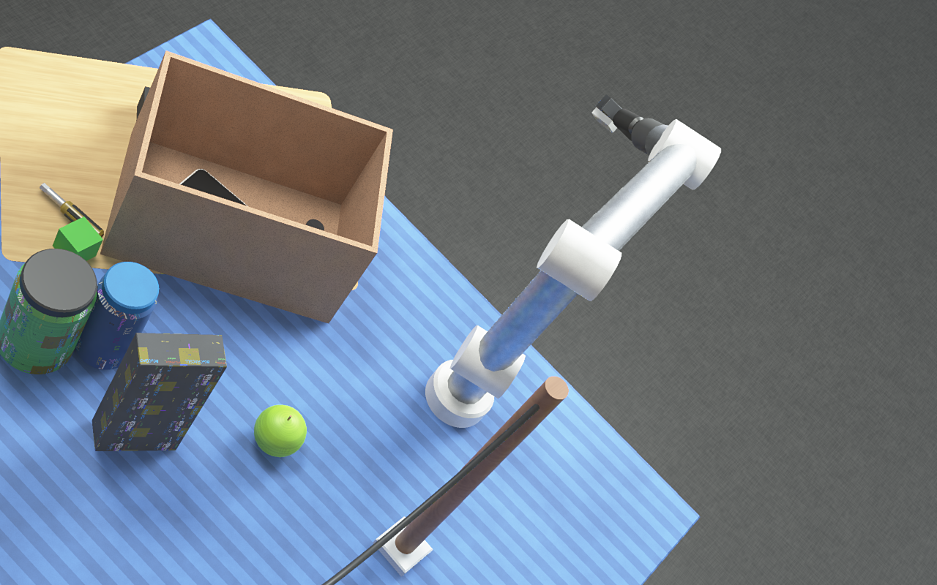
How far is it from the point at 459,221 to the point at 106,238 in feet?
4.686

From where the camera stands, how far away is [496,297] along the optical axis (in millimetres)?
3172

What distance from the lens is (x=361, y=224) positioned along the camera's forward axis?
194.6 centimetres

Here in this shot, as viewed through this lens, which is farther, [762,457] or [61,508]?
[762,457]

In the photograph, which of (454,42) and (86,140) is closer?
(86,140)

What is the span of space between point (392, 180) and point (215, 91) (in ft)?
4.277

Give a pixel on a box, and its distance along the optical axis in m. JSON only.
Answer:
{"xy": [158, 391], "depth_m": 1.662}

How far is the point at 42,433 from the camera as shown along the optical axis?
68.57 inches

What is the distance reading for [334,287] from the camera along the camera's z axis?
6.304 feet

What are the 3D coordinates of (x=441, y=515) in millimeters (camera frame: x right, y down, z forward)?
(-31, 253, 1753)

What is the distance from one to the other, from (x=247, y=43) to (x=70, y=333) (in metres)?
1.642

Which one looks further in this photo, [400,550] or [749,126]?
[749,126]

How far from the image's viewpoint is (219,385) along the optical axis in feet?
6.138

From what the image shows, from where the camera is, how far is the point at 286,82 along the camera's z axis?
324.1cm

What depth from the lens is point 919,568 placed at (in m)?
3.270

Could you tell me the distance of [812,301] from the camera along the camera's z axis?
356.8cm

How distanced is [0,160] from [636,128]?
0.839 m

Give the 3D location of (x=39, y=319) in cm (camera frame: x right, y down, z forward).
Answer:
(-46.5, 2.9, 167.6)
